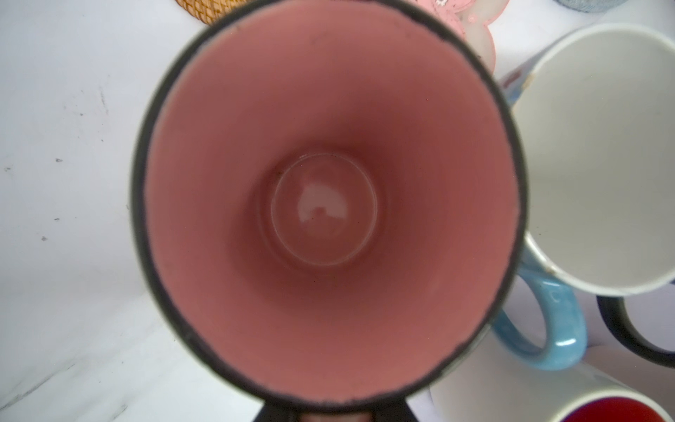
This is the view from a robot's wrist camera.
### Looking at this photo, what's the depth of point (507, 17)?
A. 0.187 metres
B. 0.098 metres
A

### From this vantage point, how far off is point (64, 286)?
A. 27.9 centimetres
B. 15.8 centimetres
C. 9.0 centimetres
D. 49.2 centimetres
B

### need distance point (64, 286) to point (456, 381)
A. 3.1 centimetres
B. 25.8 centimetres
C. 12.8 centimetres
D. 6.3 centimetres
B

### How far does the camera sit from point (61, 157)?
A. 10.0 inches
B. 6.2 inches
B

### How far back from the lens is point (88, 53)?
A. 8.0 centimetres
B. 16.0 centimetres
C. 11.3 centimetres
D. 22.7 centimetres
B

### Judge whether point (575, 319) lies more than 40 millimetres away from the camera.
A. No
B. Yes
B

